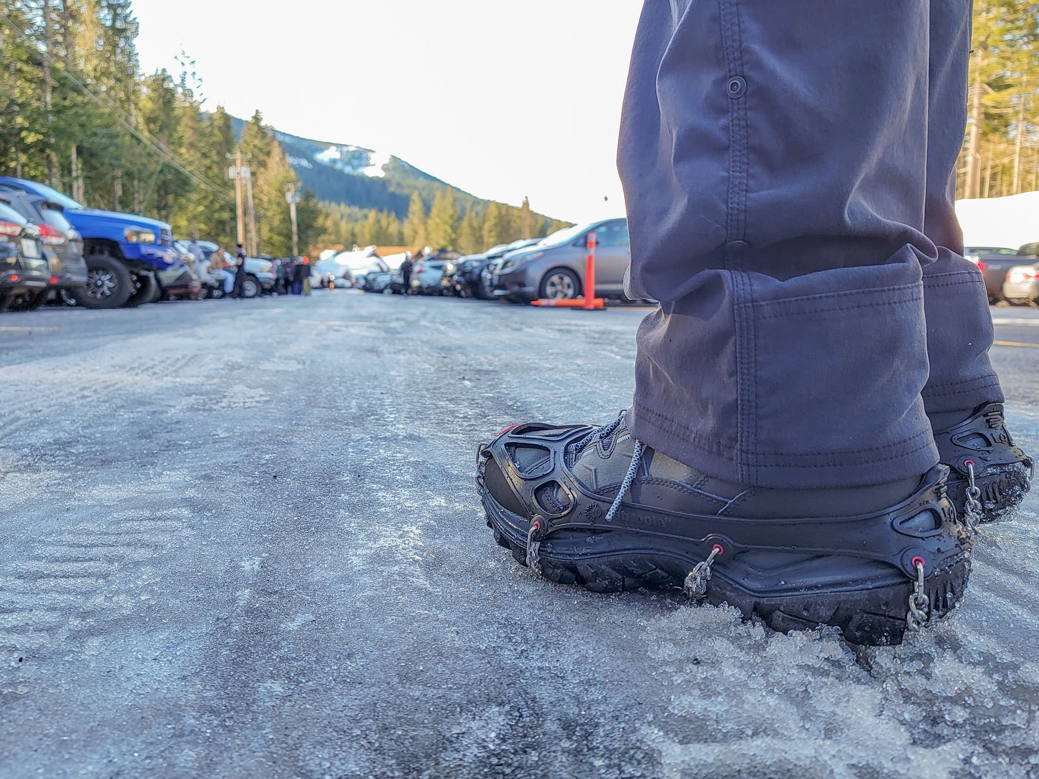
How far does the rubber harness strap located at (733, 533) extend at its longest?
11.7 in

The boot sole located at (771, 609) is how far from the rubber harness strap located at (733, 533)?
1.9 in

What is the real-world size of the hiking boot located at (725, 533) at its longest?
11.8 in

